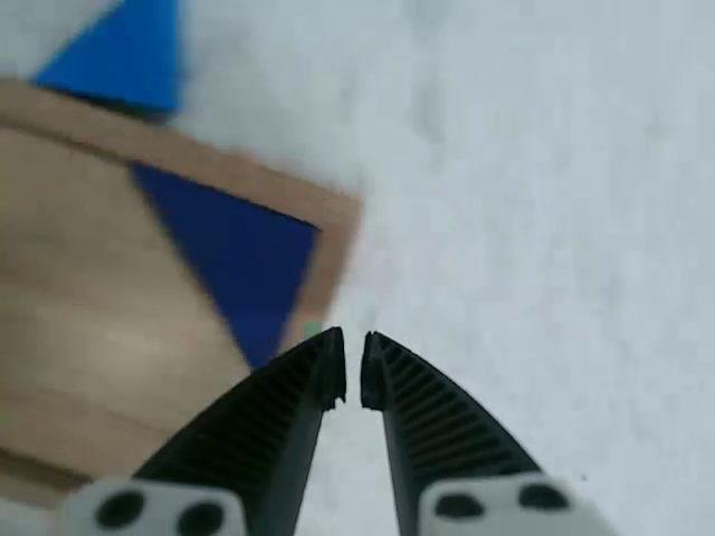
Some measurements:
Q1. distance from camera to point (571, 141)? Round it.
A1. 14 cm

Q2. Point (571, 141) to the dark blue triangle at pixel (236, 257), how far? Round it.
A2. 10 cm

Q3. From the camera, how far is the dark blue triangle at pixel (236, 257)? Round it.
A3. 13 cm

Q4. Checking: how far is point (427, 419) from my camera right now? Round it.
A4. 10 cm

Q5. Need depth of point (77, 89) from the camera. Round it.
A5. 12 cm

